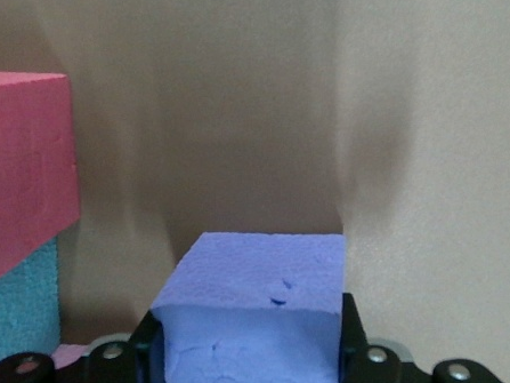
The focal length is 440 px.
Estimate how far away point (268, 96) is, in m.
0.168
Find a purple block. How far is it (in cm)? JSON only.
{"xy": [249, 308], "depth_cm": 12.6}
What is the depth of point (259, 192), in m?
0.177
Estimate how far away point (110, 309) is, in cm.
19.5
